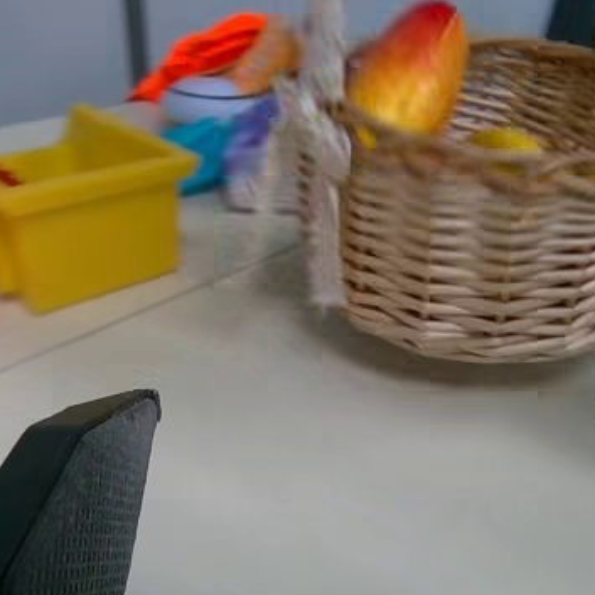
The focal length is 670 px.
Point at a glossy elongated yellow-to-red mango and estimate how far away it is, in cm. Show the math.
Position in the image: (407, 81)
Edge pixels: (373, 43), (460, 83)
Size in pixels = sqrt((460 - 373)^2 + (83 - 43)^2) = 96 px
Actual size ≈ 4.7 cm
Depth = focal length * actual size / size in pixels = 670 * 4.7 / 96 = 32.8 cm
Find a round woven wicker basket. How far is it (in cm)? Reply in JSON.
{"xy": [484, 255], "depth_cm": 26.9}
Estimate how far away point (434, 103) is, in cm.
31.2
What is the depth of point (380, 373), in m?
0.337
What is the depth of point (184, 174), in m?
0.381
